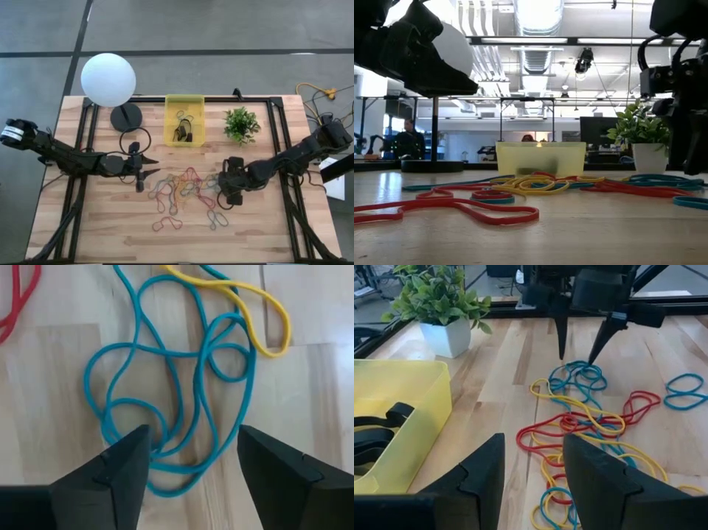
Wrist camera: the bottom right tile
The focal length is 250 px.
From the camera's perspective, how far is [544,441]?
284 mm

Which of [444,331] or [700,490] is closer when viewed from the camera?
[700,490]

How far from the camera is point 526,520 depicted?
21.3cm

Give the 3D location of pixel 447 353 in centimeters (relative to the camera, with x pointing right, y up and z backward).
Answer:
(-15.3, 8.1, -44.3)

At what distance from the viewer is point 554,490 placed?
23.3 centimetres

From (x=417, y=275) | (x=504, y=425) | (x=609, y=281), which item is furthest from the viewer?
(x=417, y=275)

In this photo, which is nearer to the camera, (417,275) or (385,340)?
(417,275)

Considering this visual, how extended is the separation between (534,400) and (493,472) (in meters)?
0.276

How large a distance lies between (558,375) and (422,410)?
0.215m

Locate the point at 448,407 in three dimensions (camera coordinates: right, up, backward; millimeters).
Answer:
(-109, -13, -318)

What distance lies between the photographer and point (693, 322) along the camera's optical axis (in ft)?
1.715

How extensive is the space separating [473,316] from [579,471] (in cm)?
38.1

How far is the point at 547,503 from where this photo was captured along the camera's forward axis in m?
0.224

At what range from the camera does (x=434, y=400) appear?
27.7 cm

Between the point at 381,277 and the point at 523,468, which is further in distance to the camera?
the point at 381,277

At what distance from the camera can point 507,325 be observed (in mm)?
560

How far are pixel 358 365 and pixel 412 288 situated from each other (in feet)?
0.478

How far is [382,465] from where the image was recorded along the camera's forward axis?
19.5 centimetres

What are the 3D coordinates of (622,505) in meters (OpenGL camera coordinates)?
(0.022, -0.026, -0.062)

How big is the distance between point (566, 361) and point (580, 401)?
109mm

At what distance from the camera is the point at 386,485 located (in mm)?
203

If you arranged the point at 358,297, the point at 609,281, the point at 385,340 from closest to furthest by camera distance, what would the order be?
1. the point at 609,281
2. the point at 385,340
3. the point at 358,297

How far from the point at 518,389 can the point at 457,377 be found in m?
0.110
